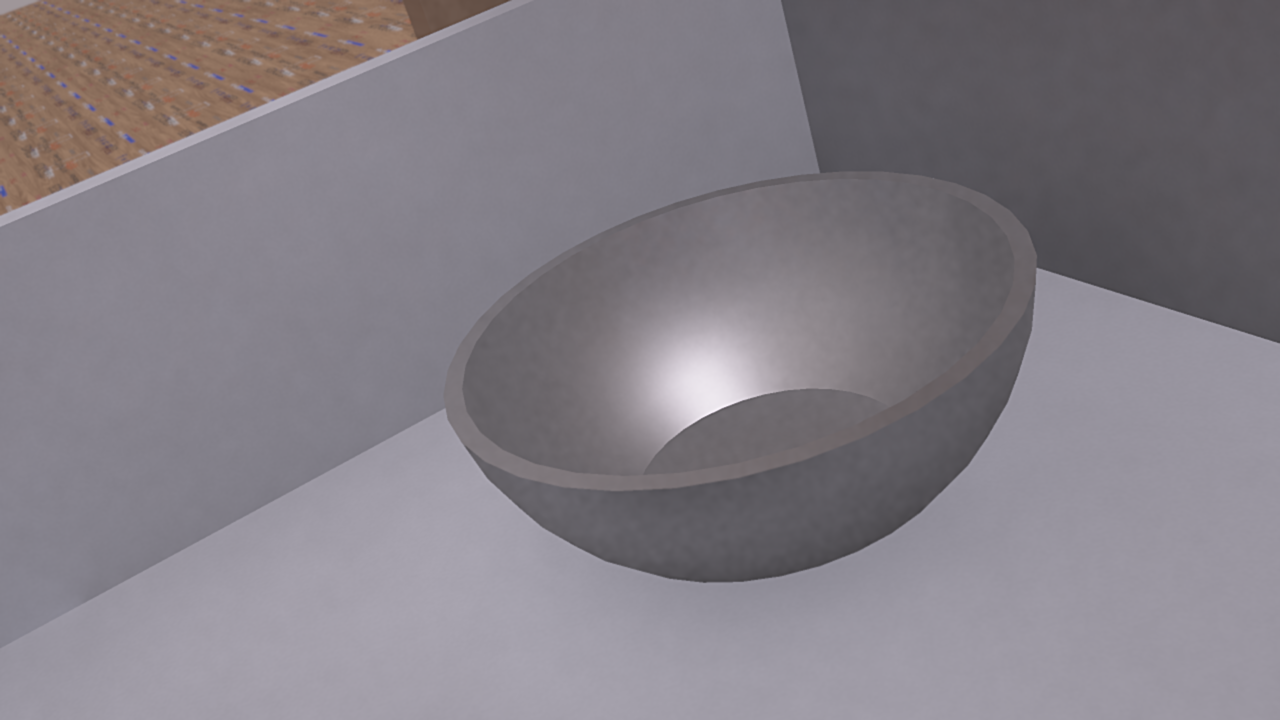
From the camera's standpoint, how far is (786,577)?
18.1 cm

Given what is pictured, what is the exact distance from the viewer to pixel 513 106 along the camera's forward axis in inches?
9.61

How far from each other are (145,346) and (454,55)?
8.0 cm

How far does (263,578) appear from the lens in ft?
0.725

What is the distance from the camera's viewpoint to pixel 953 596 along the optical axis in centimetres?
16.8

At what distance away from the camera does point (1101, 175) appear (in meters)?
0.211

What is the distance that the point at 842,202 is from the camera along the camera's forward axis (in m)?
0.213

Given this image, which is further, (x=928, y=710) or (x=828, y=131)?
(x=828, y=131)

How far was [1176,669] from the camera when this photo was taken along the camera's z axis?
14.7 centimetres

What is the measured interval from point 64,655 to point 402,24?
169.4cm

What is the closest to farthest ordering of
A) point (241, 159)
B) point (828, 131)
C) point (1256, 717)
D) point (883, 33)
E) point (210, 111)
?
point (1256, 717)
point (241, 159)
point (883, 33)
point (828, 131)
point (210, 111)

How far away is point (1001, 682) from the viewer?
15.3 cm

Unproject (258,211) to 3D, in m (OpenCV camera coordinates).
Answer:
(-0.071, -0.028, 0.225)

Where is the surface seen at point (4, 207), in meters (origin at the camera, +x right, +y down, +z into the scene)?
(-0.797, -0.191, 1.515)

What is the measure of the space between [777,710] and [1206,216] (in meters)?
0.108

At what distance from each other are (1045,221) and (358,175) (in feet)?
0.431

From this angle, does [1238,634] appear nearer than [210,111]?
Yes
